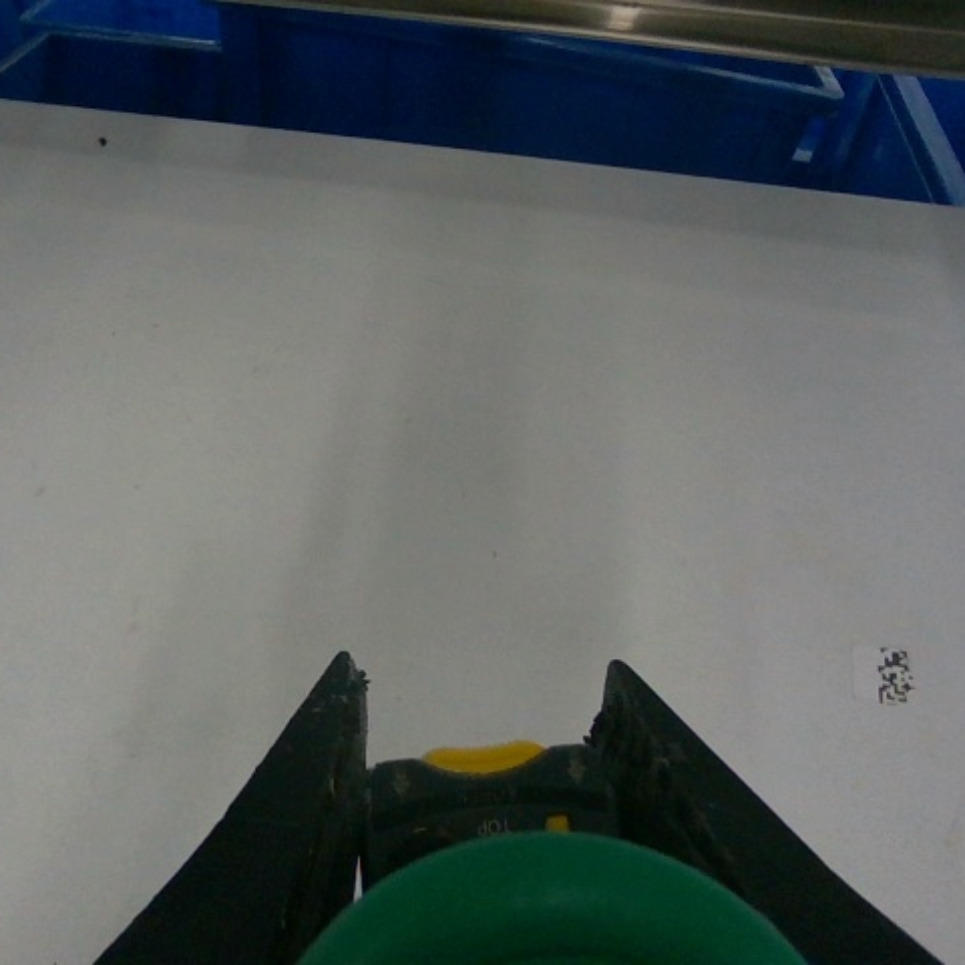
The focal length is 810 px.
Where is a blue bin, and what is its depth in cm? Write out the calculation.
Position in the image: (598, 101)
Edge pixels: (228, 60), (805, 126)
Size in pixels = sqrt((805 - 228)^2 + (126 - 60)^2) = 581 px
True size: about 46.1 cm
Distance = focal length * true size / size in pixels = 810 * 46.1 / 581 = 64.3 cm
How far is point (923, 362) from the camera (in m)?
0.317
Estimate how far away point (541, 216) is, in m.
0.358
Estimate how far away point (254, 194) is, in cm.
36.3
